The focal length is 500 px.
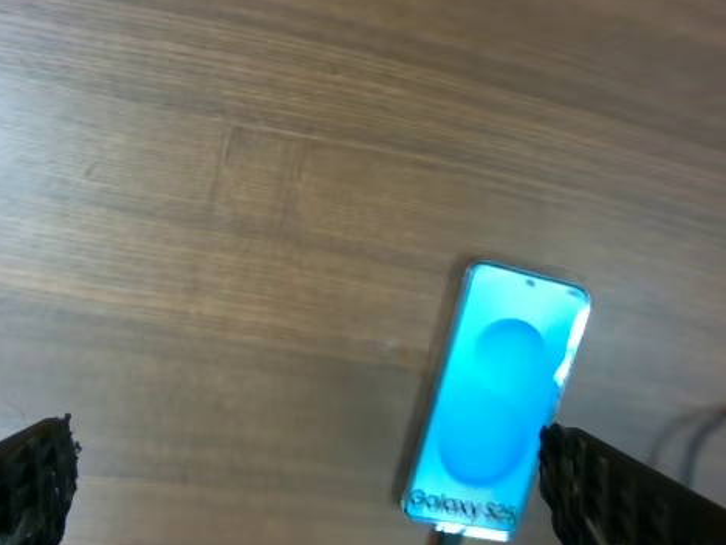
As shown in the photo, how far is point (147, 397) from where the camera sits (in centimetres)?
24.0

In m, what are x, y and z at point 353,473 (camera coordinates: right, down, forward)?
(-0.005, 0.107, 0.269)

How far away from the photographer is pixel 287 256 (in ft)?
0.817

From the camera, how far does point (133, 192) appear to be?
0.751 feet

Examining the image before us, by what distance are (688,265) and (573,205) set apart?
8.2cm

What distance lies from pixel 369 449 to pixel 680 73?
26.6cm

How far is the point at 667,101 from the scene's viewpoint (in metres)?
0.289

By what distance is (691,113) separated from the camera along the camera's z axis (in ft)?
0.961

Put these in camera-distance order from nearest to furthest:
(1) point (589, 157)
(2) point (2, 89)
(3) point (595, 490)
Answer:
(3) point (595, 490) → (2) point (2, 89) → (1) point (589, 157)

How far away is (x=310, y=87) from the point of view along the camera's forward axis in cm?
24.3

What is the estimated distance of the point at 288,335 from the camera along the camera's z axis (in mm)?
253

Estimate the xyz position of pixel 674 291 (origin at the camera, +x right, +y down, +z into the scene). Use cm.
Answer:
(17.7, 1.1, 30.2)

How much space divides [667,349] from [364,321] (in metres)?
0.182

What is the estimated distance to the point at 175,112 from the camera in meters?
0.230

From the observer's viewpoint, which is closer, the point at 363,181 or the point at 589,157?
the point at 363,181

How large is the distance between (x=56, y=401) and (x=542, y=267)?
0.850 ft

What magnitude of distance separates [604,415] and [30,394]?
30.8cm

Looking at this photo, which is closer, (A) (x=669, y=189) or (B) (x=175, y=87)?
(B) (x=175, y=87)

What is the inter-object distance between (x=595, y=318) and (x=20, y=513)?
0.285m

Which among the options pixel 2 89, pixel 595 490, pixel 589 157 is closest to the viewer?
pixel 595 490

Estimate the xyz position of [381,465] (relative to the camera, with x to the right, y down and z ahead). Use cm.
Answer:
(0.9, 10.4, 27.2)

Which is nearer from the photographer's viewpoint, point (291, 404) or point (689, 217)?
point (291, 404)

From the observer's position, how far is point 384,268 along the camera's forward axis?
261mm
